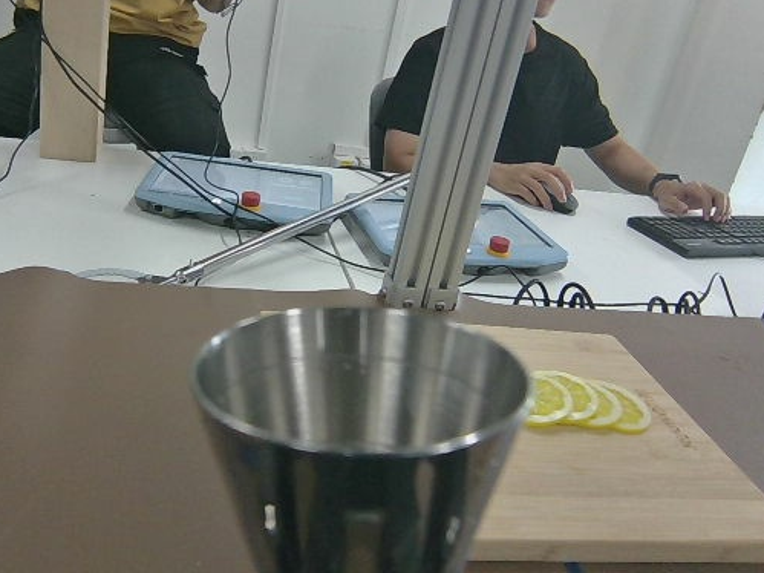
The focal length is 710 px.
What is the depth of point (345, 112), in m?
2.64
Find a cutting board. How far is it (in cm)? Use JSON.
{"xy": [657, 495], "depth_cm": 45.8}
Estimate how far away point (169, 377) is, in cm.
52.9
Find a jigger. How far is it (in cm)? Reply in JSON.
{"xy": [362, 426], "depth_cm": 16.5}
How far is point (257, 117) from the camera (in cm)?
259.6
